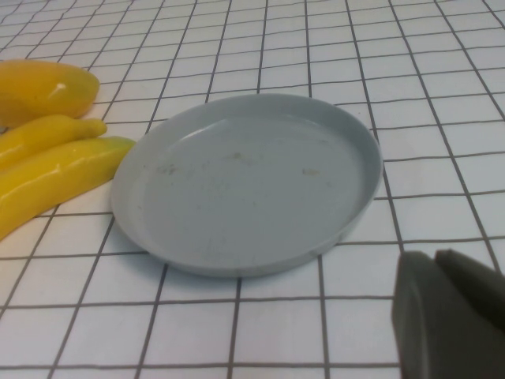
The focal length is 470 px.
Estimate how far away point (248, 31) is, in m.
0.529
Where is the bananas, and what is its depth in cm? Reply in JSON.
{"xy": [55, 178], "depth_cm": 33.7}
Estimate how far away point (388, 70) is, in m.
0.433
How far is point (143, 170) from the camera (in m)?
0.360
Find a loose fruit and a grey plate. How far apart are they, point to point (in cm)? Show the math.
Loose fruit: pixel (39, 90), depth: about 41.3 cm
Grey plate: pixel (245, 181), depth: about 34.2 cm
Gap in the image plane: about 19.5 cm
Depth gap = 41.3 - 34.2 = 7.1 cm
Total distance = sqrt(gap in the image plane^2 + depth gap^2) = sqrt(19.5^2 + 7.1^2) = 20.8 cm
